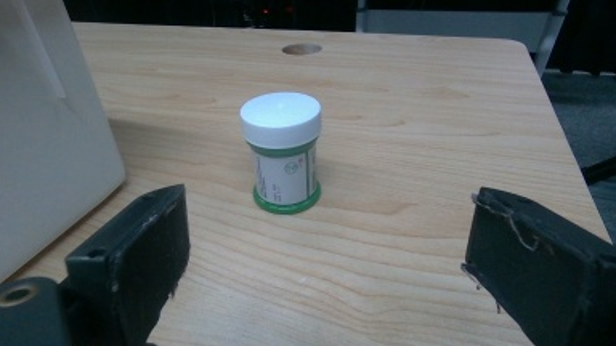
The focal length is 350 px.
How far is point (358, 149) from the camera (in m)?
0.243
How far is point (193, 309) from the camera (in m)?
0.149
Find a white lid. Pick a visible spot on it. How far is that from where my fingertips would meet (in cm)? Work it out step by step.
Where the fingertips would meet: pixel (320, 209), depth ≈ 11.2 cm
White lid: pixel (279, 114), depth ≈ 16.8 cm
Ahead = object depth − fingertip depth = 16.8 − 11.2 = 5.6 cm
Right of the fingertips ≈ -1.5 cm
Down from the fingertips ≈ -4.2 cm
Total distance = √(ahead² + right² + down²) = √(5.6² + (-1.5)² + (-4.2)²) = 7.2 cm
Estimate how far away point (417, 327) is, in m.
0.138
